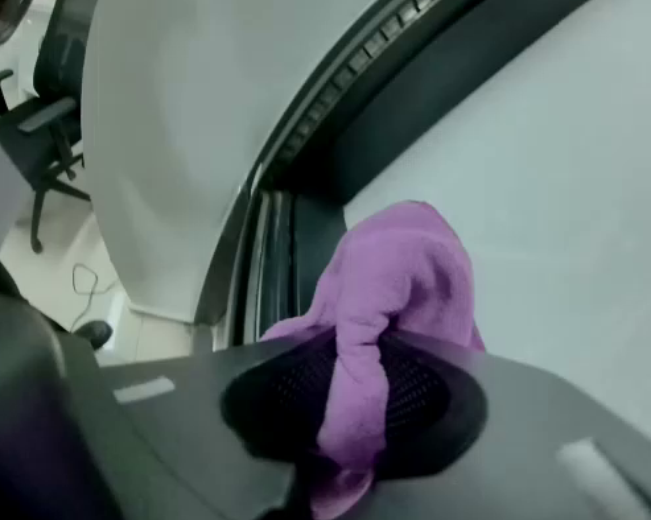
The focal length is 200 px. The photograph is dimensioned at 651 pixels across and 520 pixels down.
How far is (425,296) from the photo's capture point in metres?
0.092

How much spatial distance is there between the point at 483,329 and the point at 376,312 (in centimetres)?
5.9

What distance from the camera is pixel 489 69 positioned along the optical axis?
73 millimetres

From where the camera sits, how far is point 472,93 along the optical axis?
0.091 metres

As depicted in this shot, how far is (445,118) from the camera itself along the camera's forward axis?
0.111m

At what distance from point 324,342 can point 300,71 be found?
22.8 centimetres

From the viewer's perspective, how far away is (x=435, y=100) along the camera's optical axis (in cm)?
10.4

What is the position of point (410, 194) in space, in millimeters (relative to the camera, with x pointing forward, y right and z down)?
(135, 63, -48)

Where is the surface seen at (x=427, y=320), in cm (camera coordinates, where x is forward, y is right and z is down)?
(9.3, 5.1, 3.2)

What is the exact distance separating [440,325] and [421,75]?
164mm

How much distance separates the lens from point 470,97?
9.3 cm

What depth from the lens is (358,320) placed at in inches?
3.78

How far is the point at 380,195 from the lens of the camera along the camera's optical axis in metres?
0.157
